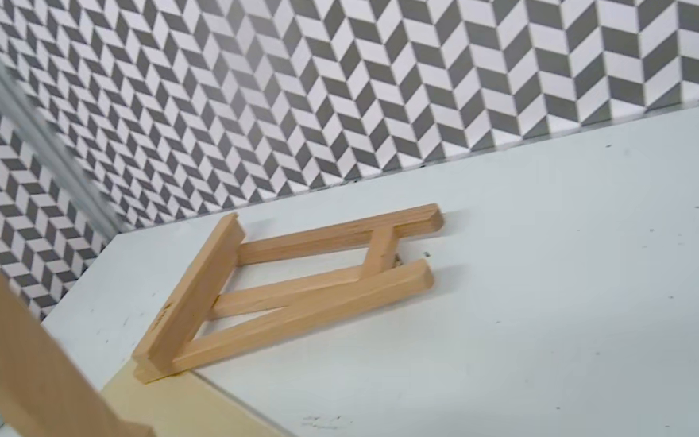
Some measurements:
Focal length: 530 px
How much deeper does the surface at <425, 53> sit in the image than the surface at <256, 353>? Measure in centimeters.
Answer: About 9.1 cm
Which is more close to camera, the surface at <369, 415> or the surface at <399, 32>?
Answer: The surface at <369, 415>
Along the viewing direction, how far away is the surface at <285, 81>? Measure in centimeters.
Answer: About 55.9 cm
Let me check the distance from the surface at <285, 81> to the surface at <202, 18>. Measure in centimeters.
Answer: About 10.3 cm
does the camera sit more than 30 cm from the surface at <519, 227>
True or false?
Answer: True
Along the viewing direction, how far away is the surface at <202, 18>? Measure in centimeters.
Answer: About 54.3 cm
